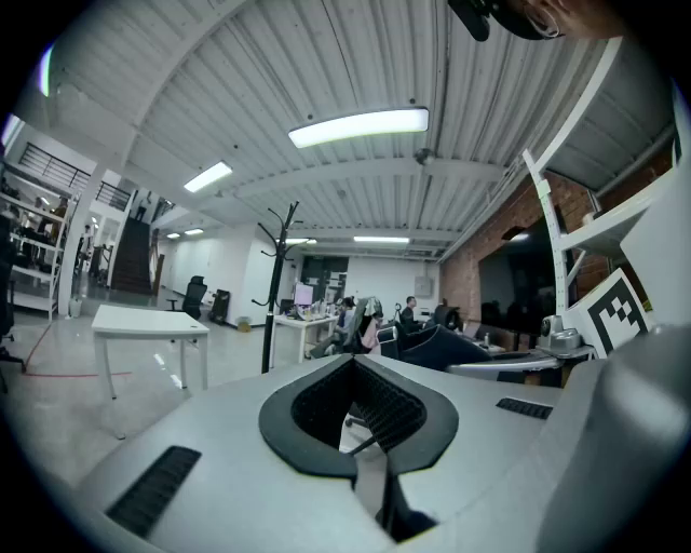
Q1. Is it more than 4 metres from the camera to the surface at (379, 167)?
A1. no

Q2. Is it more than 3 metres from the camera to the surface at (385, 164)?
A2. no

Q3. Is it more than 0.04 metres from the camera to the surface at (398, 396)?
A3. yes

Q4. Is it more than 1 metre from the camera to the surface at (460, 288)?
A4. yes

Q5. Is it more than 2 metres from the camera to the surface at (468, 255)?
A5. yes

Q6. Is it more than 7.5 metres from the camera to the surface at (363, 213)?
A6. no

